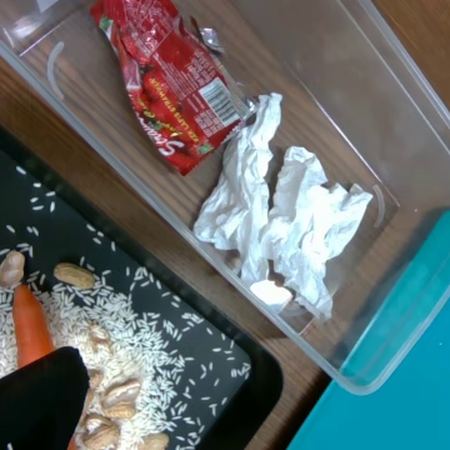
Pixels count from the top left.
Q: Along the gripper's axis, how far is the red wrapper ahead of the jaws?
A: 21.7 cm
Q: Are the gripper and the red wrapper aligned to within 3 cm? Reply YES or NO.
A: NO
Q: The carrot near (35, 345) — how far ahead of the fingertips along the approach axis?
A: 11.5 cm
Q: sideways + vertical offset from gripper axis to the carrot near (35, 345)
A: left by 14.7 cm and down by 9.9 cm
